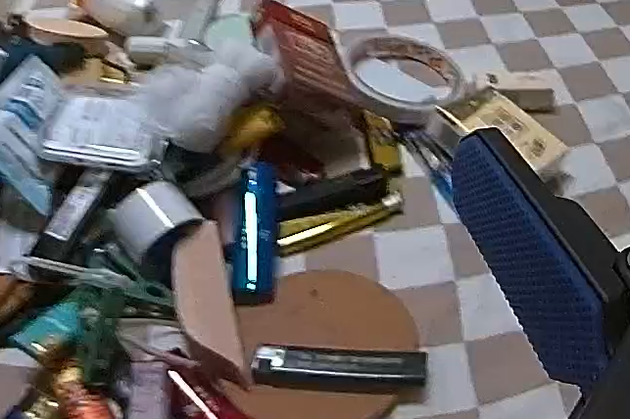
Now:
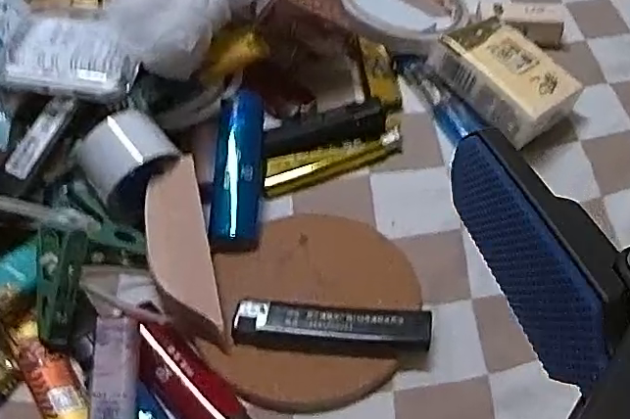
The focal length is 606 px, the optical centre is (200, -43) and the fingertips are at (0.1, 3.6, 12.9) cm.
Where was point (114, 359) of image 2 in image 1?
[148, 398]
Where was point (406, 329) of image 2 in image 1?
[404, 368]
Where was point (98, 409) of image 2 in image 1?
out of view
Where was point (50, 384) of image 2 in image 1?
out of view
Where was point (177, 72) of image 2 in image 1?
[201, 147]
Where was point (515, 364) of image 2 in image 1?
[503, 397]
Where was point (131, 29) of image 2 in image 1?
[159, 111]
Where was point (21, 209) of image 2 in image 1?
[61, 268]
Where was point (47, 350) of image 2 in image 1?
[88, 392]
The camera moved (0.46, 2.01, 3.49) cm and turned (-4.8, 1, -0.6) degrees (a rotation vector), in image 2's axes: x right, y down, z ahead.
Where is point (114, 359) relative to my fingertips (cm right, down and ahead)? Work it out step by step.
In image 1: (148, 398)
Lens distortion: too large to triangulate
Depth by eye ≈ 19.2 cm
Right of the camera ≈ -3.3 cm
Down from the camera ≈ 15.3 cm
From the fingertips = (right, down, depth) - fingertips = (-3.3, 15.3, 19.2) - (0.1, 3.6, 12.9) = (-3.4, 11.7, 6.3) cm
Would the fingertips close on that exact spot? no
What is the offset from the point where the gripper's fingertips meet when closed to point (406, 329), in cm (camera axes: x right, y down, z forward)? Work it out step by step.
In image 1: (404, 368)
Lens distortion: too large to triangulate
Depth by eye ≈ 19.3 cm
Right of the camera ≈ 8.0 cm
Down from the camera ≈ 14.5 cm
From the fingertips = (right, down, depth) - fingertips = (8.0, 14.5, 19.3) - (0.1, 3.6, 12.9) = (7.9, 10.9, 6.4) cm
Would the fingertips close on that exact spot? no
